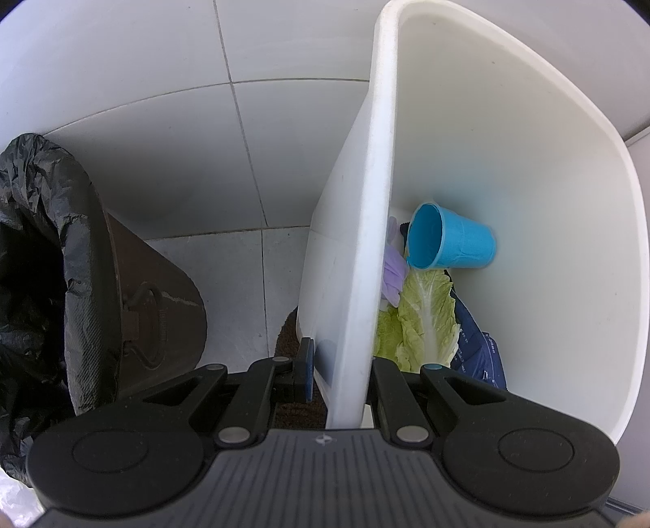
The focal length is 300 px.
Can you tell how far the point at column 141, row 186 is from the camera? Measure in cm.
about 24.1 centimeters
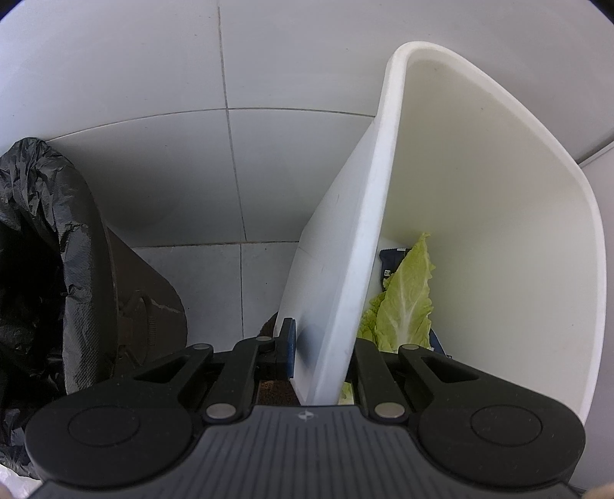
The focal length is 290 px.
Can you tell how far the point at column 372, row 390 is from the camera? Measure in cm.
about 6.8 centimeters
